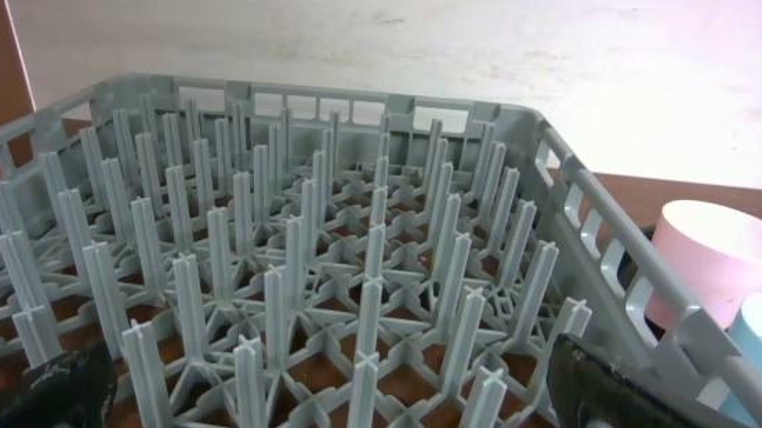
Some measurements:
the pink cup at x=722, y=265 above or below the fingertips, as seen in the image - above
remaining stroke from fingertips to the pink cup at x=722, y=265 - 17.4 cm
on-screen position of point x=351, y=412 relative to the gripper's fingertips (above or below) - below
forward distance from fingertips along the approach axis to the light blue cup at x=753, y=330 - 10.7 cm
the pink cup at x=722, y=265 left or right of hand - right
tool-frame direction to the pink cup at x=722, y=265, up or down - down
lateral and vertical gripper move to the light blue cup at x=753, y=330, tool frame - 21.6 cm right, 8.8 cm down
